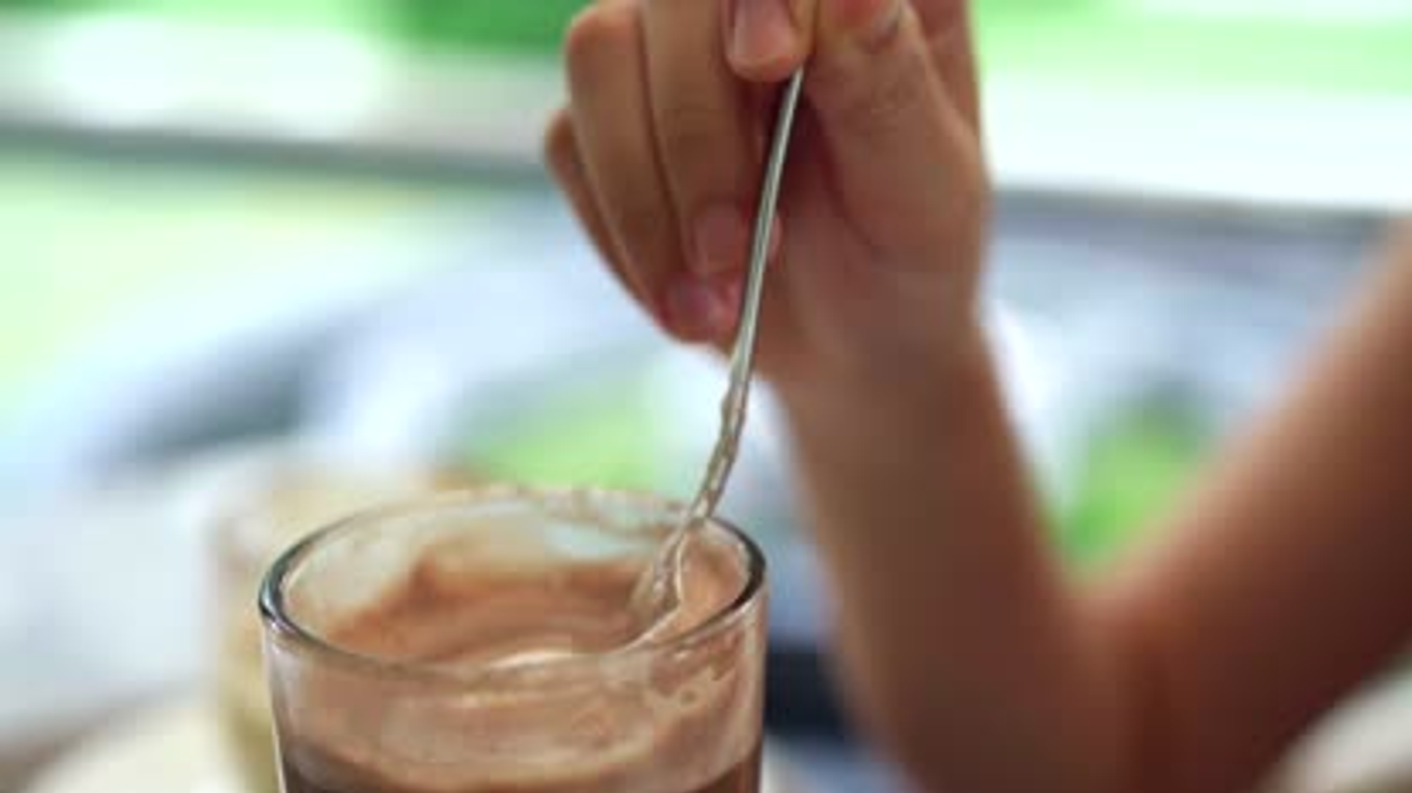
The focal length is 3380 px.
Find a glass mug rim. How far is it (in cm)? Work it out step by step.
Pixel: (518, 672)
Edges: (260, 604), (763, 576)
Size in pixels = √((763 - 260)² + (604 - 576)²) = 504 px
True size ≈ 7.9 cm
Depth = focal length × true size / size in pixels = 3380 × 7.9 / 504 = 53.0 cm
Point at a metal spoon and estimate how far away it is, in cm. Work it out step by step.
Pixel: (740, 376)
Edges: (651, 627), (801, 69)
Size in pixels = √((801 - 651)² + (627 - 69)²) = 578 px
True size ≈ 9.3 cm
Depth = focal length × true size / size in pixels = 3380 × 9.3 / 578 = 54.4 cm
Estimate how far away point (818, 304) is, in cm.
66.0
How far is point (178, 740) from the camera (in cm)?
78.6
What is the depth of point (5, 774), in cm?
80.9
